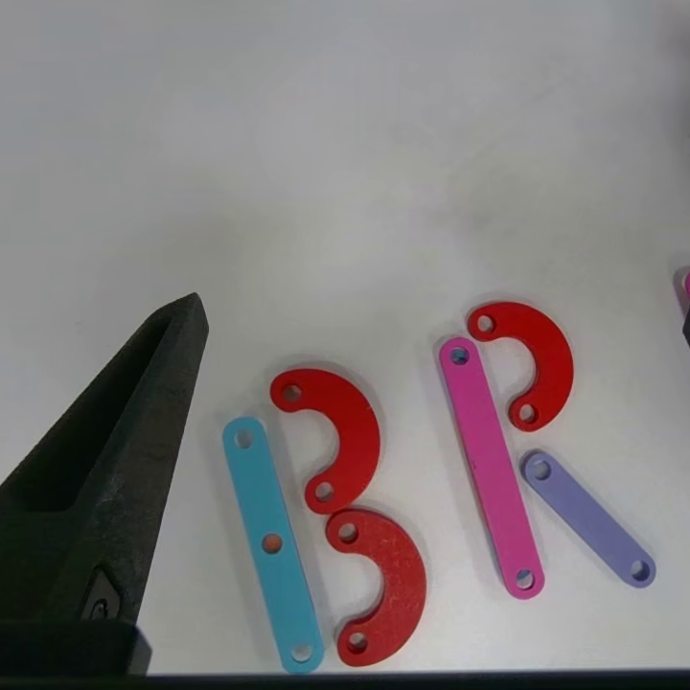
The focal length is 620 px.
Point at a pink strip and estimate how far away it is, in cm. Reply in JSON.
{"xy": [473, 410], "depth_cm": 30.7}
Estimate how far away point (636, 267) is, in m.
0.340
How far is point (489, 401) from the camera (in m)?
0.309
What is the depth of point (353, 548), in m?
0.293
